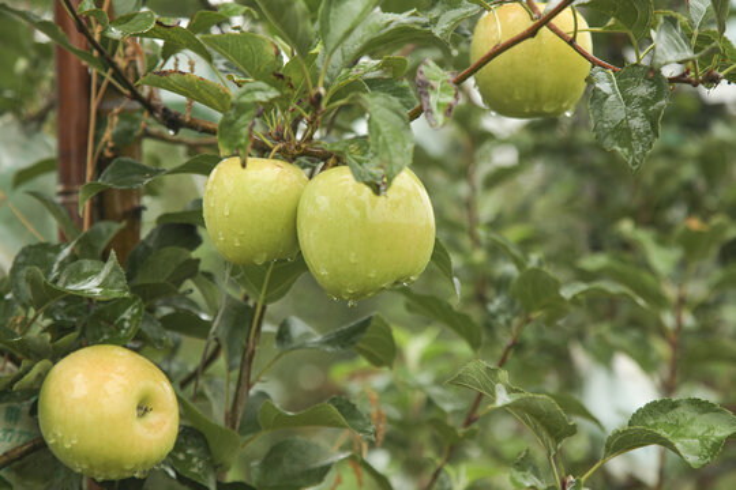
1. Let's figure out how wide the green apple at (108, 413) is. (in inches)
The real width of the green apple at (108, 413) is roughly 3.1 inches.
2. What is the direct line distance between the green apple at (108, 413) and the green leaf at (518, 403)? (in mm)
The distance of the green apple at (108, 413) from the green leaf at (518, 403) is about 221 millimeters.
